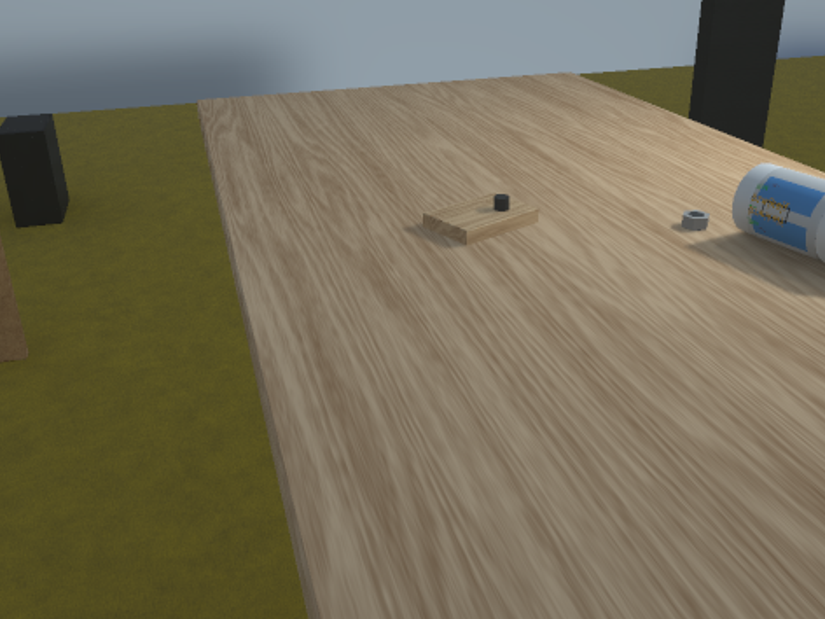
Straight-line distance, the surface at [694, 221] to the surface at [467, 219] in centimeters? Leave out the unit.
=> 17.9
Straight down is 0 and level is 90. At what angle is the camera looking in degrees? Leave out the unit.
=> 64
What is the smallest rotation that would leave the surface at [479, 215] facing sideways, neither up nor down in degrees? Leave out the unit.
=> 89
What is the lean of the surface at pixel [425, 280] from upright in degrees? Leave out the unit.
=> 90
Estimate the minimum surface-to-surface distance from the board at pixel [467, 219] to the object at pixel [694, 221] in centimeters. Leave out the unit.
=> 11.4
